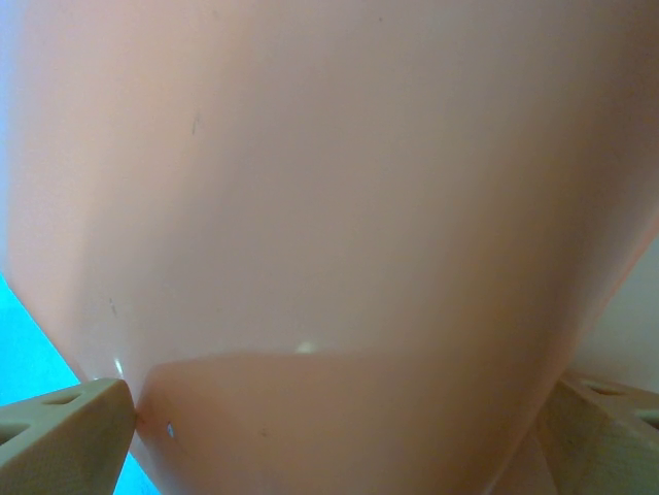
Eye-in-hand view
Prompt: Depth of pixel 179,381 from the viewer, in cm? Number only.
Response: 9.7

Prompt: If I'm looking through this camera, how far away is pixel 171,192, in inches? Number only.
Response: 4.0

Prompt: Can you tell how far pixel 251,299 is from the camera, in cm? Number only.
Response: 9.4

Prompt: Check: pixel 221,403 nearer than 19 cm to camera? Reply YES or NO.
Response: YES

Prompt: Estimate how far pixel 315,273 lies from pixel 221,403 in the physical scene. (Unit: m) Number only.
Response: 0.037

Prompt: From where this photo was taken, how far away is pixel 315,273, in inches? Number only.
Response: 3.6

